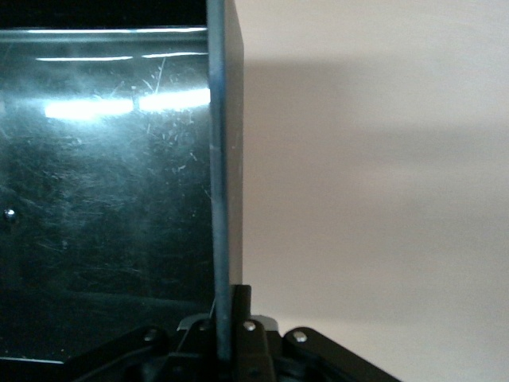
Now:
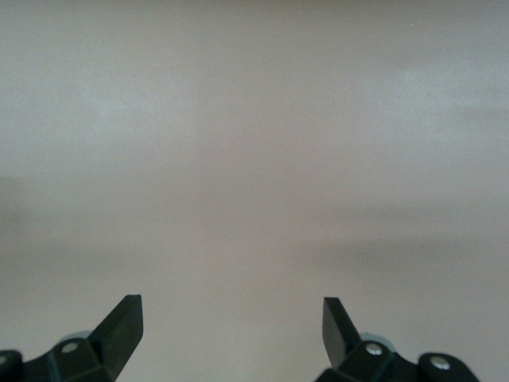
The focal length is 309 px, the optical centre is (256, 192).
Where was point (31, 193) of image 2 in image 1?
out of view
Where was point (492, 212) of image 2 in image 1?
out of view
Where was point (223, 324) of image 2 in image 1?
out of view
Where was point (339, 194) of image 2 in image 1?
[457, 211]
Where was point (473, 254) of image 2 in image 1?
out of view
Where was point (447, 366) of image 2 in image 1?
on the gripper
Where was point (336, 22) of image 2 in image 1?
out of view
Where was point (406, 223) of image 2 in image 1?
out of view
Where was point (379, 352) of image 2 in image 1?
on the gripper
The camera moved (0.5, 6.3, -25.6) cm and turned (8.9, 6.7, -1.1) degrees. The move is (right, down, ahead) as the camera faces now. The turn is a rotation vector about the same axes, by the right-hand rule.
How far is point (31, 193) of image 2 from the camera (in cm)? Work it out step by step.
Match in image 1: out of view, so can't triangulate
Estimated depth: about 55.5 cm
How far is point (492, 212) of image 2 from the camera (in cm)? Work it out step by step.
Match in image 1: out of view, so can't triangulate
Estimated depth: about 56.1 cm
